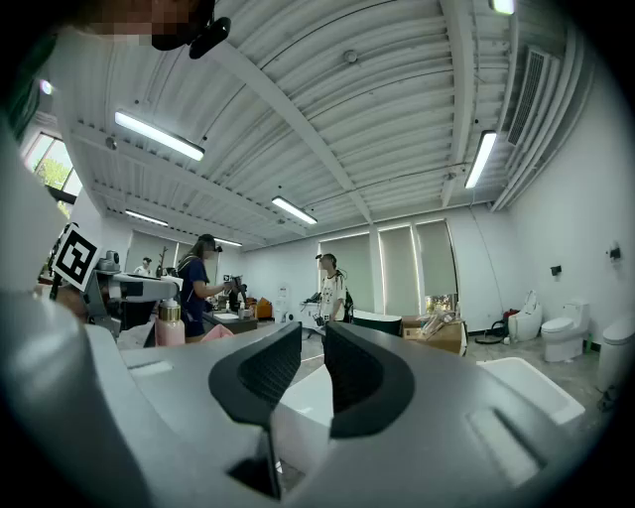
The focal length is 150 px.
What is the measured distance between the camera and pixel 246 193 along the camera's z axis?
262.9cm

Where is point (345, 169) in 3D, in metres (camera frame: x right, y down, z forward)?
(0.496, -1.186, 2.099)

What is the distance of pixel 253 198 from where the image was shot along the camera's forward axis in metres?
2.81

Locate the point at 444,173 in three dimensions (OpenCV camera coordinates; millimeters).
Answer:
(2170, -1231, 1866)

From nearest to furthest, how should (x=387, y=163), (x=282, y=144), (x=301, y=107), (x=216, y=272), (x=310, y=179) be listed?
1. (x=301, y=107)
2. (x=282, y=144)
3. (x=387, y=163)
4. (x=310, y=179)
5. (x=216, y=272)

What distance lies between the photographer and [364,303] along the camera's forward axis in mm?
3314

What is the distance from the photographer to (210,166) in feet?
6.12

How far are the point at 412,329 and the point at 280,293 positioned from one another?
3.55 metres

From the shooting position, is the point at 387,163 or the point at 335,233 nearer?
the point at 387,163

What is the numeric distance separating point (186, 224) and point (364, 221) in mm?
5162

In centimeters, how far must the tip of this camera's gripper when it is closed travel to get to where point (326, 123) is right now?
193.9

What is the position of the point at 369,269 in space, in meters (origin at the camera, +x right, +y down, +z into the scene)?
(1.350, 0.527, 3.436)

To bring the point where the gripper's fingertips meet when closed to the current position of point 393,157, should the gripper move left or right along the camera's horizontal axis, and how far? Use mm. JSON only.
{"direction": "right", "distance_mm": 1142}

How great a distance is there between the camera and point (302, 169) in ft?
6.89

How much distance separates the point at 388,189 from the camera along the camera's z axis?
2.47m

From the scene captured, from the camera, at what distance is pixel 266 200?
288.6 cm

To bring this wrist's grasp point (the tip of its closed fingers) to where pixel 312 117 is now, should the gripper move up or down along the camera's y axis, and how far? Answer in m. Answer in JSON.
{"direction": "up", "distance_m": 1.453}

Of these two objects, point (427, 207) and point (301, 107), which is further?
point (427, 207)

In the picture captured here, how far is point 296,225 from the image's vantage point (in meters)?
3.94

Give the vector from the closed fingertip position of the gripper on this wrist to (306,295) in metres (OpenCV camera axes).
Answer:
(-0.190, 1.303, 4.024)

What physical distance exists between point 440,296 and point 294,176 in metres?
3.62

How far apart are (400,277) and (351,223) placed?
1.70m

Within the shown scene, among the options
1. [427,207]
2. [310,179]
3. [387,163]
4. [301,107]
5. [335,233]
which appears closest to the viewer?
[301,107]

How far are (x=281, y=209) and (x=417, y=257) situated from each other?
3.15 metres

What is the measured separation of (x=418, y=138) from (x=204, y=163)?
297.1 cm

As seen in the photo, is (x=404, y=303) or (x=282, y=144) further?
(x=404, y=303)

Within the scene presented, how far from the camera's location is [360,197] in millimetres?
2718
